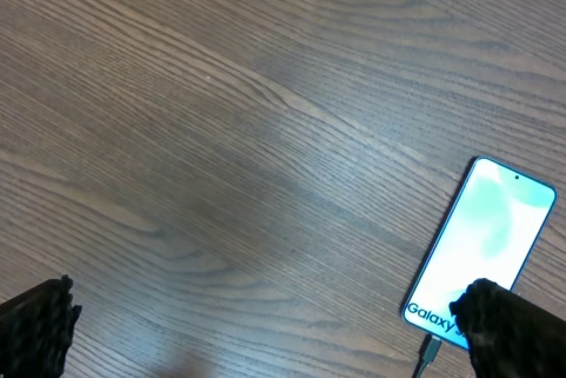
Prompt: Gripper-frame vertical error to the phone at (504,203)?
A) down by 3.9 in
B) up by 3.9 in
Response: A

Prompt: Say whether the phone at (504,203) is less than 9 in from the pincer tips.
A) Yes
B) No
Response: B

